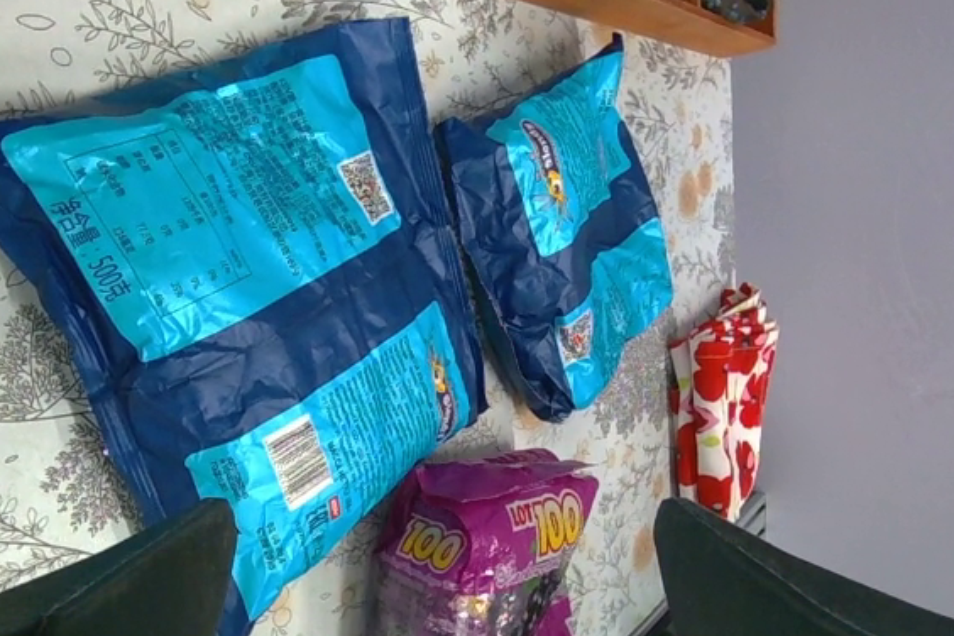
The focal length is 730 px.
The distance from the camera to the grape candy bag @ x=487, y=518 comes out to 33 cm.
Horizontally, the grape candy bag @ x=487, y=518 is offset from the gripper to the right.
